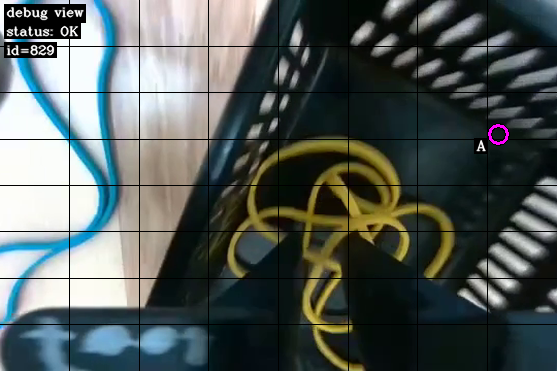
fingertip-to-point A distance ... 6.8 centimetres.
